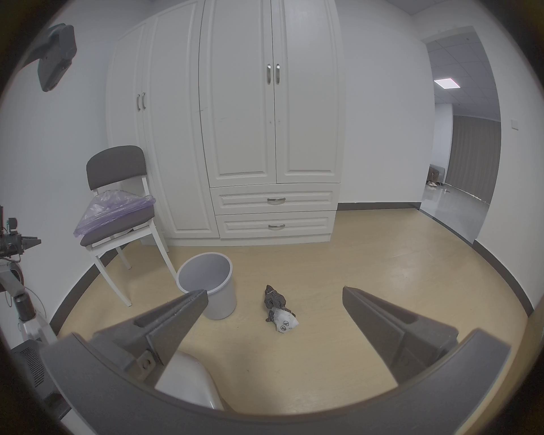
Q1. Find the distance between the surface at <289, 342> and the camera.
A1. Looks like 46.8 cm.

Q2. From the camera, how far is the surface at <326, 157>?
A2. Maybe 77.4 cm.

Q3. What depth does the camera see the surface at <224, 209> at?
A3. It's roughly 89.8 cm from the lens.

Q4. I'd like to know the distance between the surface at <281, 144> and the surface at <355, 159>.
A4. approx 98.5 cm

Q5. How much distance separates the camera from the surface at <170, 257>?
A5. Somewhere near 91.1 cm.

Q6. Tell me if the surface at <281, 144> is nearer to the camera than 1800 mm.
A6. yep

